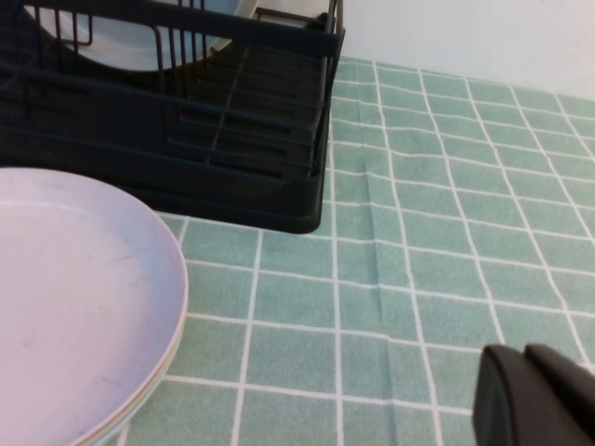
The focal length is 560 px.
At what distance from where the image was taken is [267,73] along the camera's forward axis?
52.9cm

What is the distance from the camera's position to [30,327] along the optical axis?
0.284 metres

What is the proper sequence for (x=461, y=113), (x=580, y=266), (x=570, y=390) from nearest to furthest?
(x=570, y=390), (x=580, y=266), (x=461, y=113)

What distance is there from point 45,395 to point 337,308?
163 millimetres

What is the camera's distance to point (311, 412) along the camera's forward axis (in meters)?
0.280

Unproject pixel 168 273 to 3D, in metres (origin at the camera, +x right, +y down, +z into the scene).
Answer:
(-0.065, 0.024, 0.302)

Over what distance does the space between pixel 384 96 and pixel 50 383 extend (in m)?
0.427

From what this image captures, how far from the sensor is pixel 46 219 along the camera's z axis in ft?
1.096

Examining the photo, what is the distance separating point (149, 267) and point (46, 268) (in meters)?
0.057

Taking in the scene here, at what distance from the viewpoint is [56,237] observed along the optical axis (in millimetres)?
328

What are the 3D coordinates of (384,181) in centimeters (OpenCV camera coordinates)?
(7.6, -3.9, 45.2)

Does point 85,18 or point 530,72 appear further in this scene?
point 530,72

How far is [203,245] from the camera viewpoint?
359mm

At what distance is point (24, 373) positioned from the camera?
0.866 ft

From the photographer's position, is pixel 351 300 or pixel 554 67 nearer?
pixel 351 300

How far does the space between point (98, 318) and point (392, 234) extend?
208 millimetres

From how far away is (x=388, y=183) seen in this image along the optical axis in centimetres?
45.1
